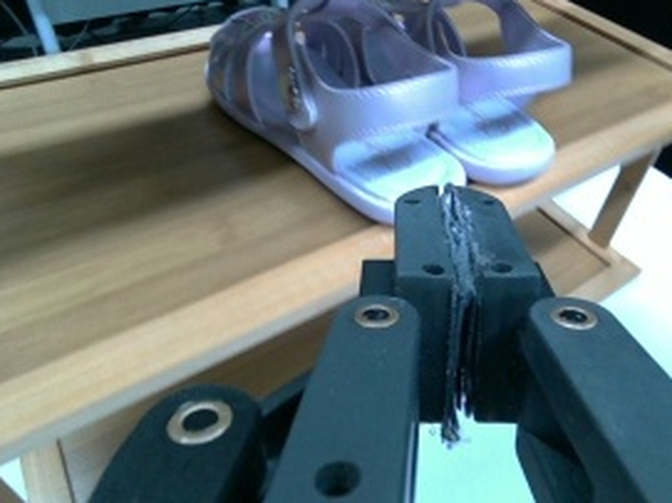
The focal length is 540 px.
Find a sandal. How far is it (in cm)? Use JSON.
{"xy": [308, 87], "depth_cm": 20.5}
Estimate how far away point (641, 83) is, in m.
0.34
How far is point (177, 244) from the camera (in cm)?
21.3
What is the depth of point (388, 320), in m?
0.07
